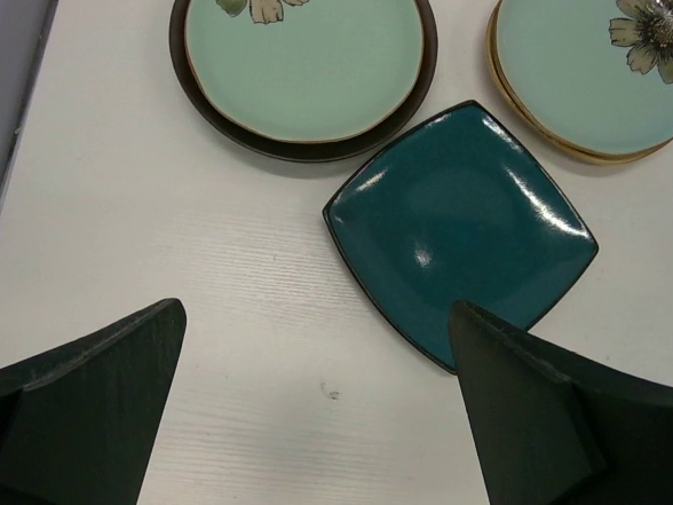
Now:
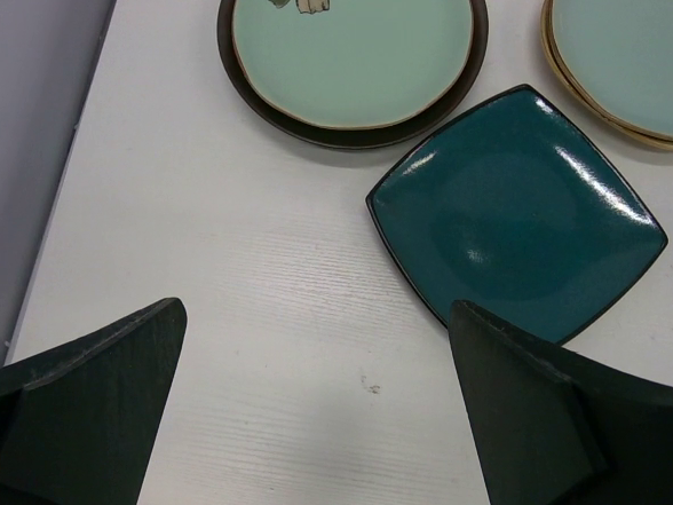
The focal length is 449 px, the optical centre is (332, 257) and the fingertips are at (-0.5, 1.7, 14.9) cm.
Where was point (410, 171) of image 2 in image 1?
[365, 184]
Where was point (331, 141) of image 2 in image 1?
[285, 153]
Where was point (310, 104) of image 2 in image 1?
[264, 116]
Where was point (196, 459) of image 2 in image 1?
[158, 474]
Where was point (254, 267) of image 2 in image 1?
[212, 279]
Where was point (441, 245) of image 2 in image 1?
[395, 255]
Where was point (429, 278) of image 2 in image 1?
[384, 288]
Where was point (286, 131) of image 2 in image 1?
[240, 142]
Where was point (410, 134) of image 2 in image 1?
[364, 147]
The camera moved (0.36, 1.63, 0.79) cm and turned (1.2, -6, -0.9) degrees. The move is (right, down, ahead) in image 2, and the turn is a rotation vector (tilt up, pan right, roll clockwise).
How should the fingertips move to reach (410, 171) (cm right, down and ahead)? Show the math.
Same point in image 1: (365, 184)
Lens distortion: small
Corrected for the turn = (365, 184) rotated by (-1.2, 6, 0.9) degrees = (414, 194)
Disparity in y = 194 - 171 = 23 px
Pixels from centre = 194 - 257 = -63 px
Depth = (focal length × move down - pixels from centre × move ahead) / disparity = (449 × 1.63 - (-63) × 0.79) / 23 = (731.87 - (-49.77)) / 23 = 781.64 / 23 = 34.0 cm
Right of the camera = (x - centre x) × depth / focal length = (410 - 332) × 34.0 / 449 = 5.9 cm
Down from the camera = (y - centre y) × depth / focal length = (171 - 257) × 34.0 / 449 = -6.5 cm
Offset = (right, down, depth) - fingertips = (5.9, -6.5, 34.0) - (-0.5, 1.7, 14.9) = (6.4, -8.2, 19.1) cm
If I closed now, would that point be between the fingertips? no
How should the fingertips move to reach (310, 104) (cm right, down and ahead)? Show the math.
Same point in image 1: (264, 116)
Lens distortion: small
Corrected for the turn = (264, 116) rotated by (-1.2, 6, 0.9) degrees = (314, 127)
Disparity in y = 127 - 104 = 23 px
Pixels from centre = 127 - 257 = -130 px
Depth = (focal length × move down - pixels from centre × move ahead) / disparity = (449 × 1.63 - (-130) × 0.79) / 23 = (731.87 - (-102.7)) / 23 = 834.57 / 23 = 36.3 cm
Right of the camera = (x - centre x) × depth / focal length = (310 - 332) × 36.3 / 449 = -1.8 cm
Down from the camera = (y - centre y) × depth / focal length = (104 - 257) × 36.3 / 449 = -12.4 cm
Offset = (right, down, depth) - fingertips = (-1.8, -12.4, 36.3) - (-0.5, 1.7, 14.9) = (-1.3, -14.1, 21.4) cm
If I closed now, would that point be between the fingertips? no
